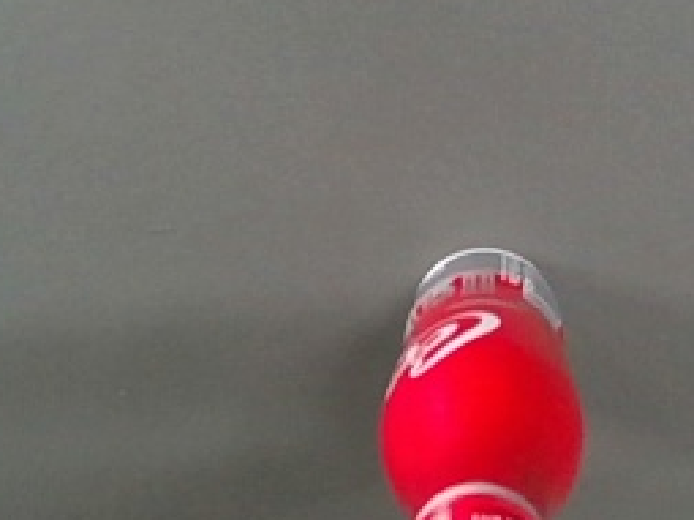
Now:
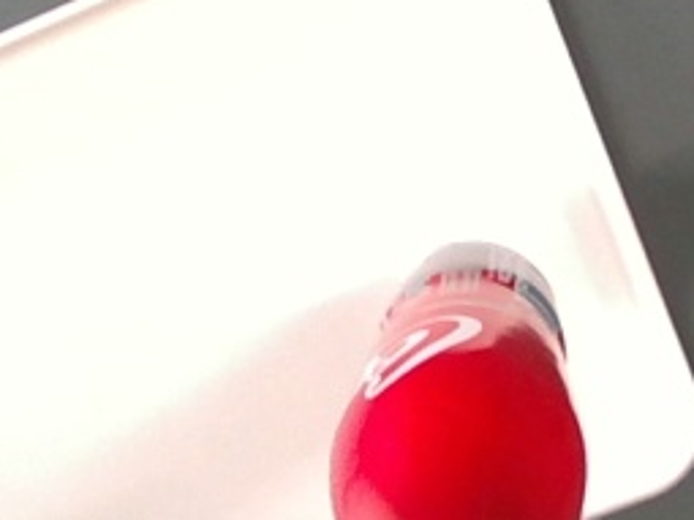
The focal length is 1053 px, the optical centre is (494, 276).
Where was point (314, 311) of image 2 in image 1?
out of view
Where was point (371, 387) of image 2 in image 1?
moved
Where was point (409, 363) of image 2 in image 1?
moved
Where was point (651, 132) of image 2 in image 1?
out of view
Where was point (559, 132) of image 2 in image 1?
out of view
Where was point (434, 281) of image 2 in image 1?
moved
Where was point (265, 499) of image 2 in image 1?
out of view
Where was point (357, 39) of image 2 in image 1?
out of view
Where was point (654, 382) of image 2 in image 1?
out of view
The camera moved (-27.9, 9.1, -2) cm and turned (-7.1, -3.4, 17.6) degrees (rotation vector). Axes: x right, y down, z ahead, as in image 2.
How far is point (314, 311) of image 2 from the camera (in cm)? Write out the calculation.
Same point in image 1: out of view, so can't triangulate
Depth by eye ≈ 40.9 cm
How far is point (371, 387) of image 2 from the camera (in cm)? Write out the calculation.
Same point in image 1: it moved, so can't triangulate
Depth by eye ≈ 18.9 cm
